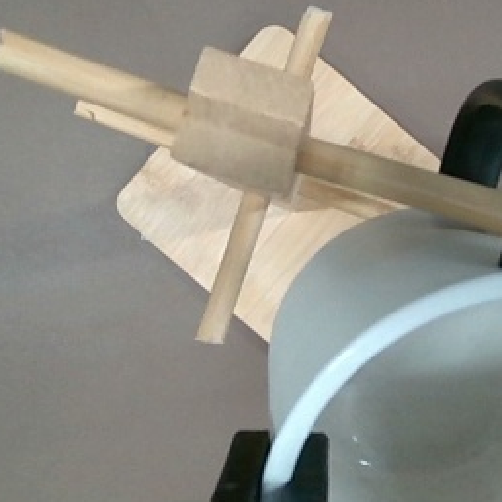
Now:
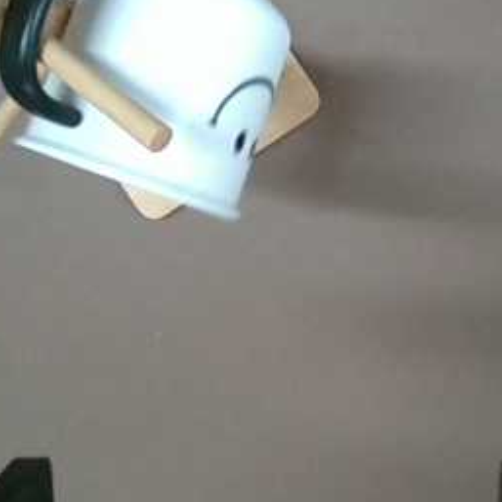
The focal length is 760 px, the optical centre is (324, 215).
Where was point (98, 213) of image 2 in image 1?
[235, 369]
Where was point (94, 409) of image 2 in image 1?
out of view
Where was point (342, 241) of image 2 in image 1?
out of view
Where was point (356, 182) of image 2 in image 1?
out of view
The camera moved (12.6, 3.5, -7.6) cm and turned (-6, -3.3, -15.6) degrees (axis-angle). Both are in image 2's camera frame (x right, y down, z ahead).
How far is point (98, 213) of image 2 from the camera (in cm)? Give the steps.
In image 1: (235, 369)
Lens distortion: small
Corrected for the turn = (235, 369) rotated by (6, 3.3, 15.6) degrees = (253, 265)
Parallax in x = 253 - 98 = 155 px
Pixels from centre = 253 - 324 = -71 px
Depth = (focal length × move right - pixels from centre × move ahead) / parallax = (760 × 12.6 - (-71) × (-7.6)) / 155 = (9576 - 539.6) / 155 = 9036.4 / 155 = 58.3 cm
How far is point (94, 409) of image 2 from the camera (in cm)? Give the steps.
In image 1: out of view, so can't triangulate
Depth ≈ 59.7 cm
